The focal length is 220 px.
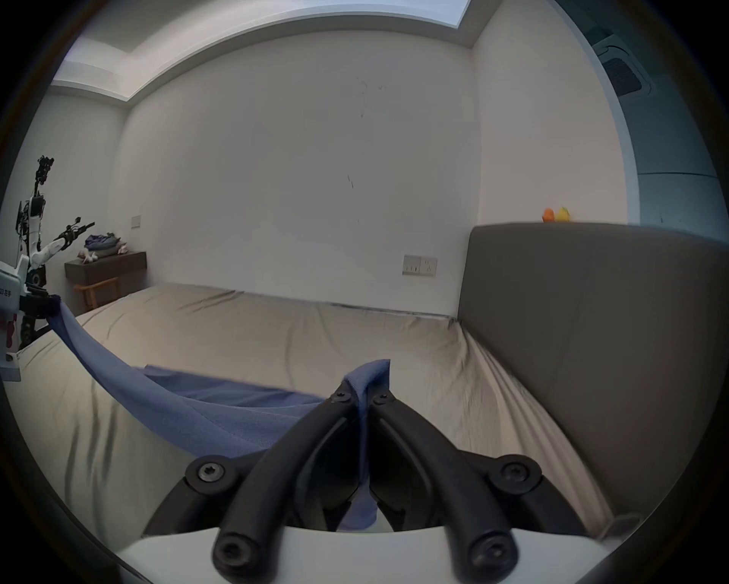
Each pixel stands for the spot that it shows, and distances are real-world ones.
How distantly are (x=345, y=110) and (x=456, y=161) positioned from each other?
0.650 m

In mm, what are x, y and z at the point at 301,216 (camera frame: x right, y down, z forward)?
(-321, -387, 1029)

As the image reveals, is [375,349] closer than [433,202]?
Yes

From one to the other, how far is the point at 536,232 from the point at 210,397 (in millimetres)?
973

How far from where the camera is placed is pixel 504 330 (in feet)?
2.085

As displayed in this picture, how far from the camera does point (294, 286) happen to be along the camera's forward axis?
3.678 ft

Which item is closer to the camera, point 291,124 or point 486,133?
point 486,133

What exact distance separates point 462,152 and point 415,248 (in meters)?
0.600

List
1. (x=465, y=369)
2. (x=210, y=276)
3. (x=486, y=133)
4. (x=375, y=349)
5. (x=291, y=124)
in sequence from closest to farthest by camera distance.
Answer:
1. (x=465, y=369)
2. (x=375, y=349)
3. (x=486, y=133)
4. (x=291, y=124)
5. (x=210, y=276)

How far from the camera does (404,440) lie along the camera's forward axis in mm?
62

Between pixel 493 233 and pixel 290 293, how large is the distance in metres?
1.029

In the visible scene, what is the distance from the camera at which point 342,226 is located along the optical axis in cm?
103.8

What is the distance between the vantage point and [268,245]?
1.068m

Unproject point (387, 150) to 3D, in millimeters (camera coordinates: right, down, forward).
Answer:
(114, -713, 934)

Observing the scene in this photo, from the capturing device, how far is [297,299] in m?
1.138

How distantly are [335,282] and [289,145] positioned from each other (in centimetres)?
79.3

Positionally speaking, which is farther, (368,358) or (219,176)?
(219,176)

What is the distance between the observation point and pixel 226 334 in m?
0.675

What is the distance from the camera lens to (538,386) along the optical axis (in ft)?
1.367

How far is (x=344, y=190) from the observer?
3.259ft

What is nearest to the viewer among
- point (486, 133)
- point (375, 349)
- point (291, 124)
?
point (375, 349)

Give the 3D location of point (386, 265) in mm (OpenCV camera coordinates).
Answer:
(113, -136, 1081)

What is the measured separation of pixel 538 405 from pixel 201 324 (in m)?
1.172
